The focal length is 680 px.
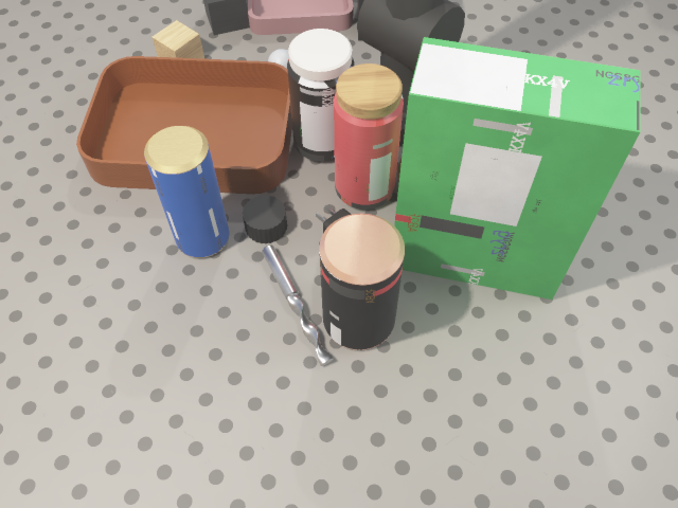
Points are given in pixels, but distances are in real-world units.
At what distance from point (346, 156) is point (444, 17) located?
0.153 meters

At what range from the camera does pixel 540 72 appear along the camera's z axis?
0.477 metres

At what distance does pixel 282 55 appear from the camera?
2.544ft

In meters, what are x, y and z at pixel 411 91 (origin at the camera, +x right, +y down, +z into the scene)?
(0.050, -0.112, 0.468)

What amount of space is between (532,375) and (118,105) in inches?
20.92

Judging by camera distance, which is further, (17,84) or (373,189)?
(17,84)

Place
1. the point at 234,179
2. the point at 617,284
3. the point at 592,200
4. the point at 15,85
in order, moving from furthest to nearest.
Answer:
the point at 15,85 → the point at 234,179 → the point at 617,284 → the point at 592,200

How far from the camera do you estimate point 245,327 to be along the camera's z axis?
0.621 meters

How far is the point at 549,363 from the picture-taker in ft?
1.970

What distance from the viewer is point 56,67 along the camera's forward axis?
81.2cm

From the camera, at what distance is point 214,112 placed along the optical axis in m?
0.765

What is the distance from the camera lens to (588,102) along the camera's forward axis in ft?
1.514

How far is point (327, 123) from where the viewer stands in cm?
67.4

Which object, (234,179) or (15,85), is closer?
(234,179)

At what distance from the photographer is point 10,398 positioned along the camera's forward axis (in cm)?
58.5

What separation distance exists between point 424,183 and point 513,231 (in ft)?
0.289

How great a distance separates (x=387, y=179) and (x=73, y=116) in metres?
0.371

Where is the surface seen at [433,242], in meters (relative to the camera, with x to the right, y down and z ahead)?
(0.084, -0.010, 0.604)

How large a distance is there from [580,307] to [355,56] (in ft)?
1.310

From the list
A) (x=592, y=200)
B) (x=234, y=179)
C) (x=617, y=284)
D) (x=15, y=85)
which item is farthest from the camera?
(x=15, y=85)

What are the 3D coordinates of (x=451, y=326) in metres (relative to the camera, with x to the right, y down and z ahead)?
(0.103, 0.066, 0.621)

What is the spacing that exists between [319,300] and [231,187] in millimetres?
157
